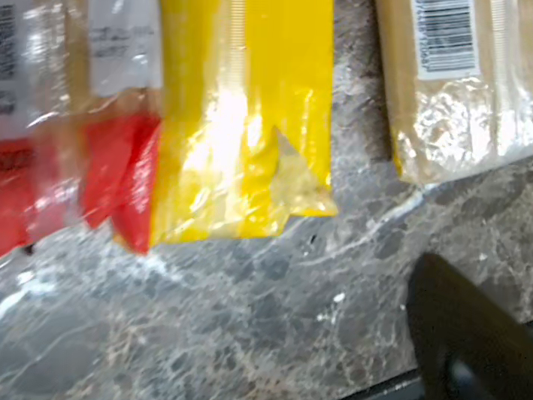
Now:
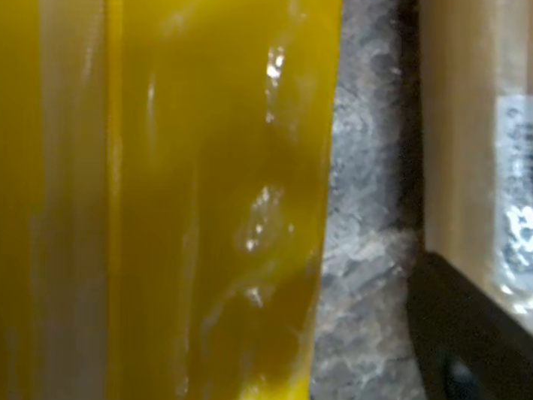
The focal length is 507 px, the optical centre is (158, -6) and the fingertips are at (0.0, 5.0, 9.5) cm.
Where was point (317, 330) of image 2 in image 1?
[333, 130]
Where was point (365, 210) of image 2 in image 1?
[352, 65]
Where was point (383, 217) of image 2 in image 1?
[362, 70]
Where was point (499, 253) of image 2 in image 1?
[419, 63]
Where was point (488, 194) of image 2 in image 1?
[411, 32]
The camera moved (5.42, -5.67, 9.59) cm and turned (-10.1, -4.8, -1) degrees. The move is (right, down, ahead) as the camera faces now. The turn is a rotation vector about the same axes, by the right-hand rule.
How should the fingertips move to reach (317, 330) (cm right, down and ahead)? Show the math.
Match in image 1: (333, 130)
Lens distortion: small
With the camera's turn undone = (333, 130) rotated by (10.1, 4.8, 1) degrees = (374, 44)
Shift in y = 44 − 330 = -286 px
Pixels from centre = 44 − (-6) = 50 px
Depth = (focal length × move down − pixels from centre × move ahead) / shift = (507 × (-5.67) − 50 × 9.59) / (-286) = (-2874.69 − 479.5) / (-286) = -3354.19 / (-286) = 11.7 cm
Right of the camera ≈ 3.7 cm
Down from the camera ≈ 7.3 cm
From the fingertips = (right, down, depth) − fingertips = (3.7, 7.3, 11.7) − (0.0, 5.0, 9.5) = (3.7, 2.3, 2.2) cm
If I closed now, would that point be between the fingertips? no
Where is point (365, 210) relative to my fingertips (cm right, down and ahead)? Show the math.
Match in image 1: (352, 65)
Lens distortion: small
With the camera's turn undone = (352, 65) rotated by (10.1, 4.8, 1) degrees = (400, -20)
Shift in y = -20 − 210 = -230 px
Pixels from centre = -20 − (-6) = -14 px
Depth = (focal length × move down − pixels from centre × move ahead) / shift = (507 × (-5.67) − (-14) × 9.59) / (-230) = (-2874.69 − (-134.26)) / (-230) = -2740.43 / (-230) = 11.9 cm
Right of the camera ≈ 4.9 cm
Down from the camera ≈ 4.8 cm
From the fingertips = (right, down, depth) − fingertips = (4.9, 4.8, 11.9) − (0.0, 5.0, 9.5) = (4.9, -0.2, 2.4) cm
If I closed now, would that point be between the fingertips? no
